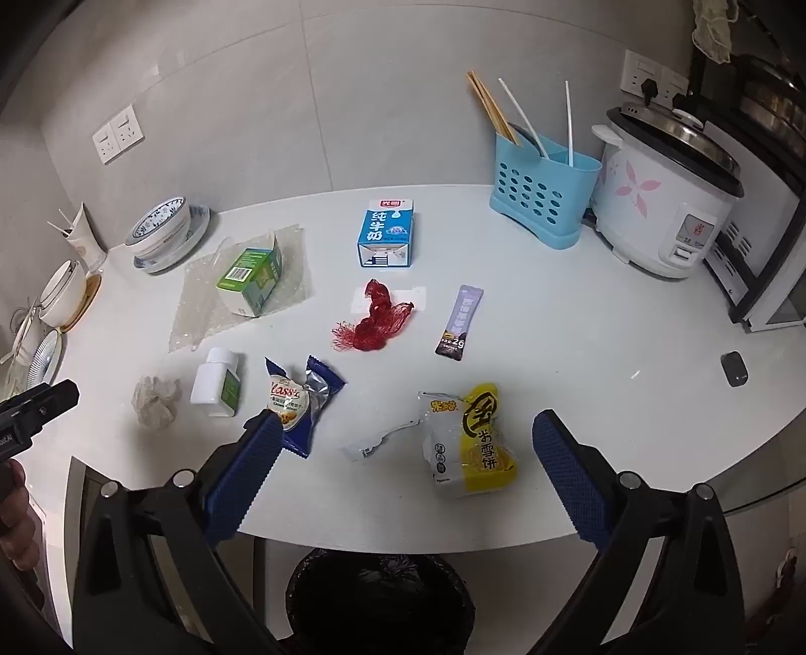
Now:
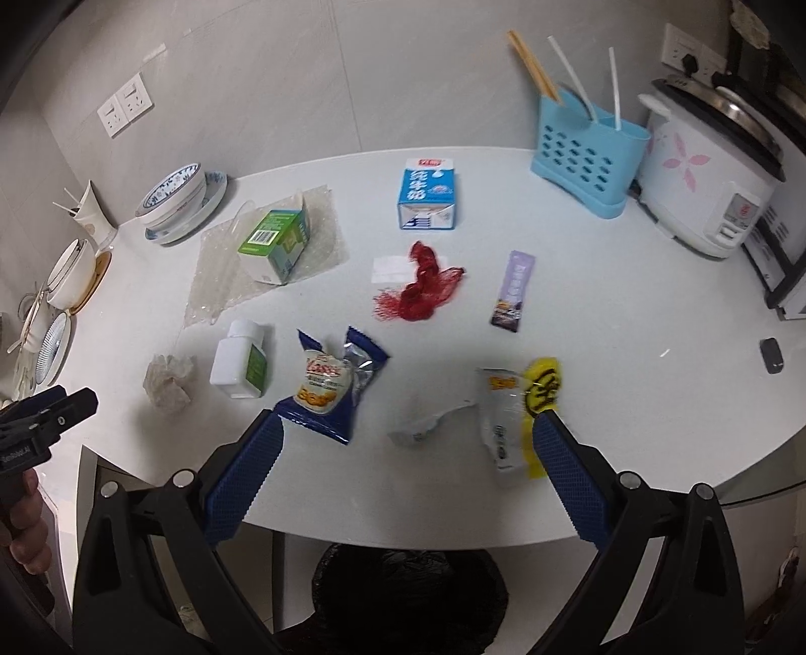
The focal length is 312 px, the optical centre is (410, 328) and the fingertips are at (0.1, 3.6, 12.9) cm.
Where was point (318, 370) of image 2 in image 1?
[281, 392]
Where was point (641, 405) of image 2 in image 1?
[585, 424]
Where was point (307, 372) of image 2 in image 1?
[271, 394]
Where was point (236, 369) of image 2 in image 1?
[213, 391]
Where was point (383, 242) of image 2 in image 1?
[346, 278]
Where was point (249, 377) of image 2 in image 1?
[224, 398]
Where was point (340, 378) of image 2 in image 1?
[299, 399]
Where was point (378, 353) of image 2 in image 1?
[334, 380]
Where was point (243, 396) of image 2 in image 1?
[219, 415]
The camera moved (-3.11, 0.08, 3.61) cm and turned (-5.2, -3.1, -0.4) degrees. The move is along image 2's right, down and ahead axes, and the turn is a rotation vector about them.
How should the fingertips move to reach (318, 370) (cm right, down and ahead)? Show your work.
Same point in image 1: (281, 392)
Lens distortion: too large to triangulate
Estimated depth ≈ 22.7 cm
Right of the camera ≈ -7.0 cm
Down from the camera ≈ 3.2 cm
From the fingertips = (right, down, depth) − fingertips = (-7.0, 3.2, 22.7) − (0.1, 3.6, 12.9) = (-7.1, -0.4, 9.8) cm
Between the fingers? no
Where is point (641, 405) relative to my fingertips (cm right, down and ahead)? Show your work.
Same point in image 1: (585, 424)
Lens distortion: too large to triangulate
Estimated depth ≈ 22.5 cm
Right of the camera ≈ 21.4 cm
Down from the camera ≈ 7.2 cm
From the fingertips = (right, down, depth) − fingertips = (21.4, 7.2, 22.5) − (0.1, 3.6, 12.9) = (21.3, 3.6, 9.6) cm
Between the fingers? no
